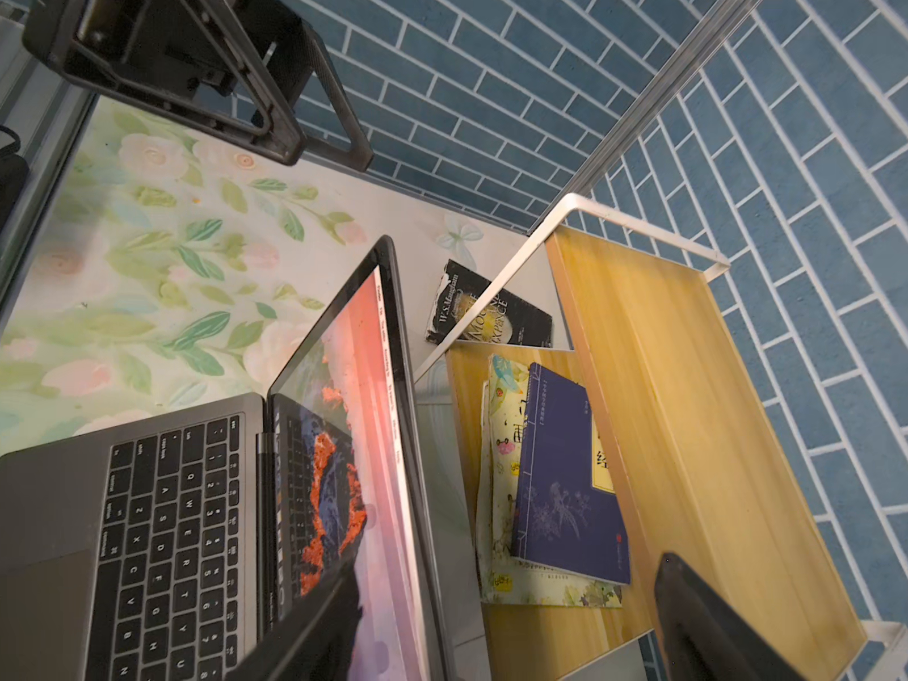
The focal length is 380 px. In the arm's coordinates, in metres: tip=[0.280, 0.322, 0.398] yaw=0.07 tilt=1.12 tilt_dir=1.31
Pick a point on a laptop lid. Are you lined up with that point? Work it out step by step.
Laptop lid: pixel (341, 405)
Where the gripper would land if it went straight down: (274, 595)
Gap right in the image ≈ -0.020 m, ignoring height (the point only appears right of the landing spot because of the viewpoint)
Gap up in the image ≈ 0.089 m
Image right, in the arm's axes = (cos(yaw), sin(yaw)) = (cos(0.07), sin(0.07)) = (0.998, 0.070)
Image up, in the arm's axes = (-sin(yaw), cos(yaw)) = (-0.070, 0.998)
Move = gap right × image right + gap up × image up = -0.020 × (0.998, 0.070) + 0.089 × (-0.070, 0.998) = (-0.026, 0.087) m
Goal = tip + move = (0.280, 0.322) + (-0.026, 0.087) = (0.254, 0.409) m
Length of the move = √((-0.026)² + 0.087²) = 0.091 m
Lined up (within 0.02 m)? 0.091 ≥ 0.02, so no
